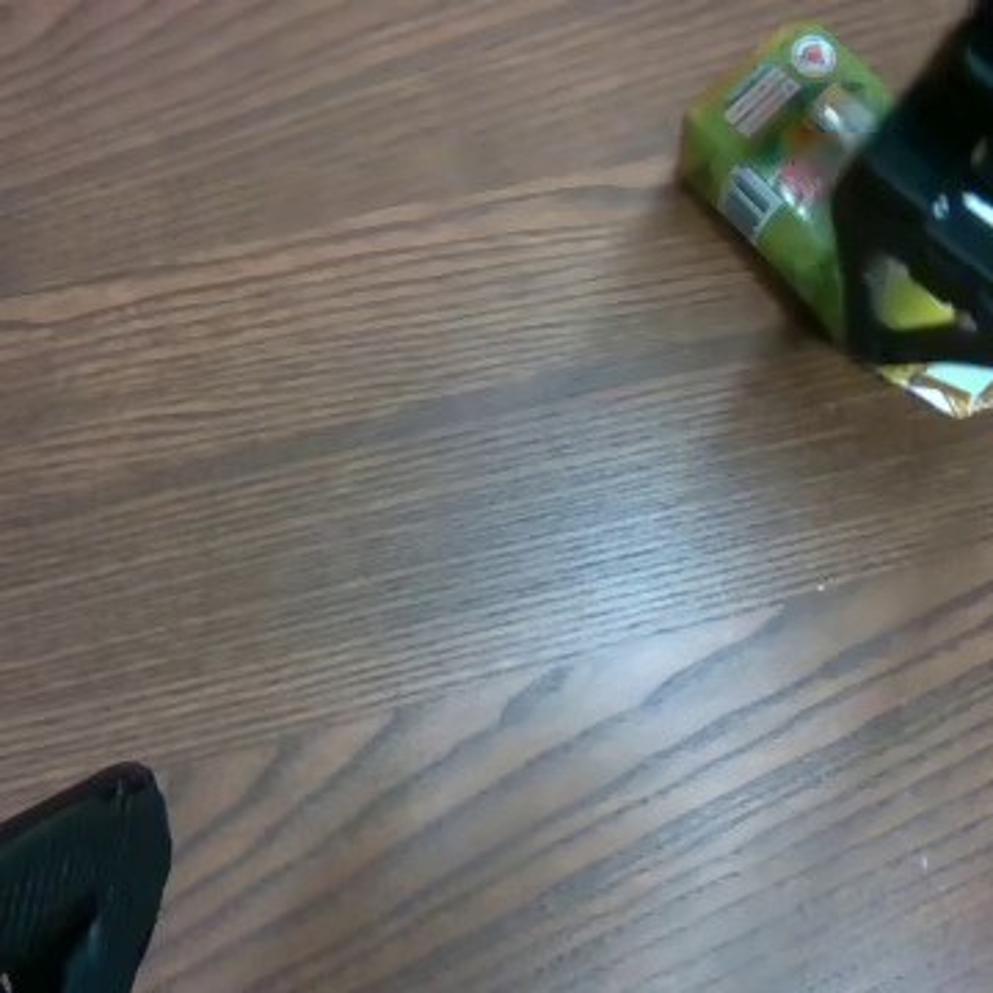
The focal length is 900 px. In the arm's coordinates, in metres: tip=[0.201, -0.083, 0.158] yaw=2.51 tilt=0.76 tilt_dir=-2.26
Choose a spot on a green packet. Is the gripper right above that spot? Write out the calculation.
Green packet: pixel (779, 122)
Spot straight below the gripper: (580, 792)
Error right in the image: about 0.055 m
Error up in the image: about 0.198 m
Image right, in the arm's axes = (cos(yaw), sin(yaw)) = (cos(2.51), sin(2.51)) = (-0.807, 0.590)
Image up, in the arm's axes = (-sin(yaw), cos(yaw)) = (-0.590, -0.807)
Move = error right * image right + error up * image up = 0.055 * (-0.807, 0.590) + 0.198 * (-0.590, -0.807) = (-0.161, -0.127) m
New position = tip + move = (0.201, -0.083) + (-0.161, -0.127) = (0.040, -0.210) m
Distance to move = sqrt((-0.161)^2 + (-0.127)^2) = 0.205 m
Lined up (within 0.02 m)? 0.205 >= 0.02, so no
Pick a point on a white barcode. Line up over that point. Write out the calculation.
White barcode: pixel (748, 205)
Spot straight below the gripper: (580, 792)
Error right in the image: about 0.048 m
Error up in the image: about 0.178 m
Image right, in the arm's axes = (cos(yaw), sin(yaw)) = (cos(2.51), sin(2.51)) = (-0.807, 0.590)
Image up, in the arm's axes = (-sin(yaw), cos(yaw)) = (-0.590, -0.807)
Move = error right * image right + error up * image up = 0.048 * (-0.807, 0.590) + 0.178 * (-0.590, -0.807) = (-0.144, -0.115) m
New position = tip + move = (0.201, -0.083) + (-0.144, -0.115) = (0.057, -0.198) m
Distance to move = sqrt((-0.144)^2 + (-0.115)^2) = 0.184 m
Lined up before moving (within 0.02 m)? 0.184 >= 0.02, so no
